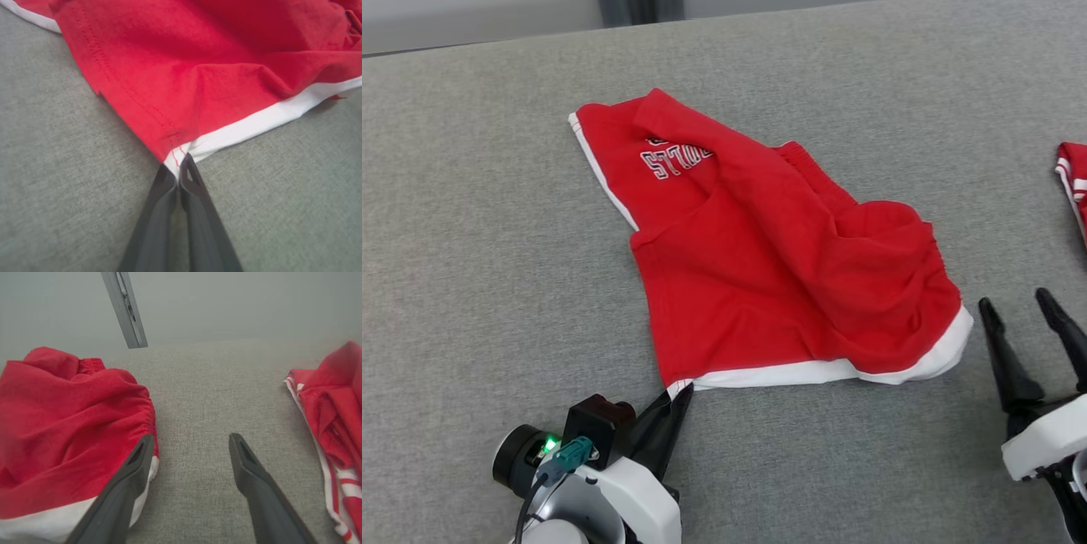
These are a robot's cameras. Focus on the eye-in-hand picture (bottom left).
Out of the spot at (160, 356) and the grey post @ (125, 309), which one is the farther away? the grey post @ (125, 309)
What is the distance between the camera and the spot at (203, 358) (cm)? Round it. about 29 centimetres
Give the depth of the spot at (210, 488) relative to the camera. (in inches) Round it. about 5 inches
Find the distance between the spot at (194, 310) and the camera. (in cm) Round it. about 58 centimetres
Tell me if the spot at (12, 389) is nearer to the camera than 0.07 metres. no
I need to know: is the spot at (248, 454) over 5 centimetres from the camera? yes
